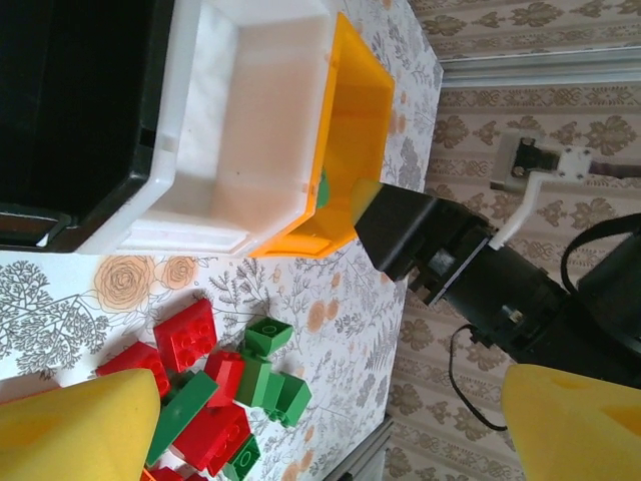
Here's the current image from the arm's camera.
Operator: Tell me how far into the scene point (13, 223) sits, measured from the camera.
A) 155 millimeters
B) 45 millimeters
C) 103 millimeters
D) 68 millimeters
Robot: A
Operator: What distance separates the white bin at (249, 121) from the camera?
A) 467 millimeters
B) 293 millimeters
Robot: B
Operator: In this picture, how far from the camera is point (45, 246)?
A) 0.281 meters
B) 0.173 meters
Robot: B
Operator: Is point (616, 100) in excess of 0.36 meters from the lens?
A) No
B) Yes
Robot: B
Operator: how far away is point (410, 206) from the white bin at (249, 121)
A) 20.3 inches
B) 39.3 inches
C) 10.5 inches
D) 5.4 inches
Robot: D
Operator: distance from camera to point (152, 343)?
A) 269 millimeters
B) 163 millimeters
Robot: A
